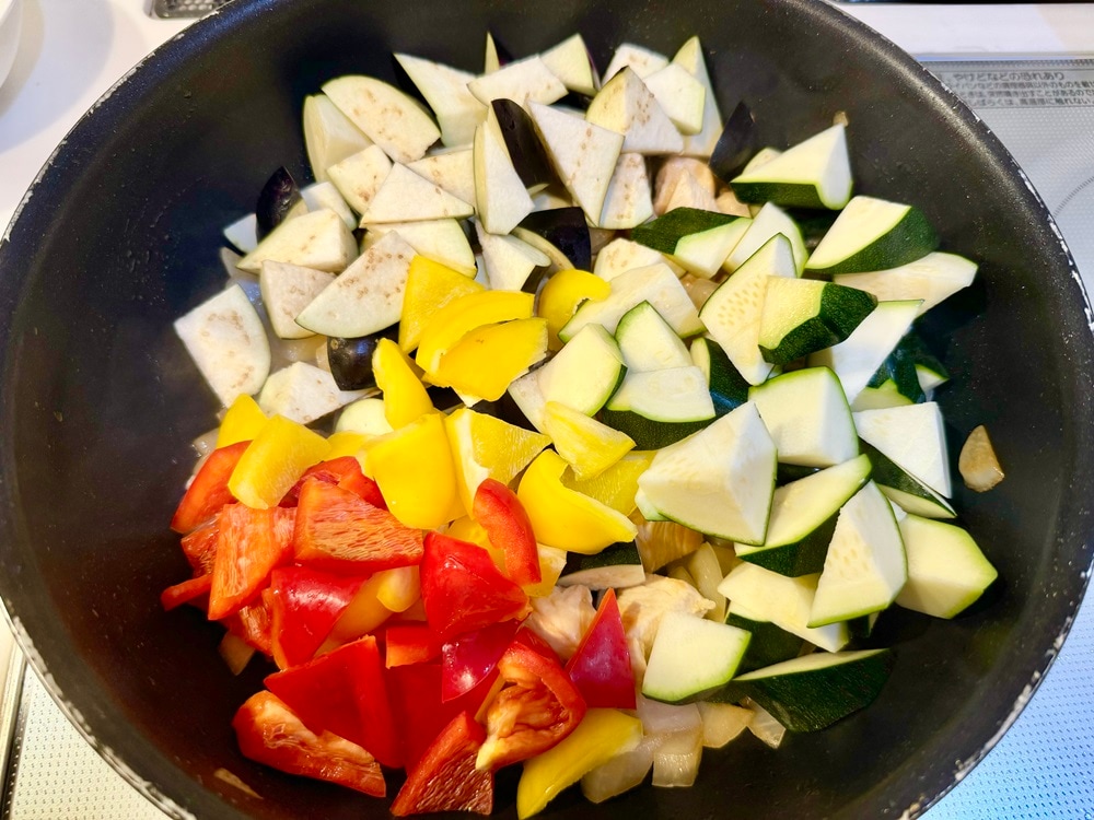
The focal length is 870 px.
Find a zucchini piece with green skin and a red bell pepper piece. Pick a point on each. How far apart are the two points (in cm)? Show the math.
Zucchini piece with green skin: at (816, 687), depth ≈ 21.4 cm
Red bell pepper piece: at (303, 747), depth ≈ 21.5 cm
Difference in the image plane ≈ 12.7 cm
Depth difference = 21.5 - 21.4 = 0.1 cm
Total distance = √(difference in the image plane² + depth difference²) = √(12.7² + 0.1²) = 12.7 cm
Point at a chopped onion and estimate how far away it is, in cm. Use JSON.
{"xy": [619, 773], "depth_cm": 22.4}
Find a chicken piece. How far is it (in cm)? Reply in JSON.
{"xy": [656, 606], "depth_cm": 23.4}
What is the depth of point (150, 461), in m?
0.250
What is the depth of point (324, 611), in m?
0.212
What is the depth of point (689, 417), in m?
0.231
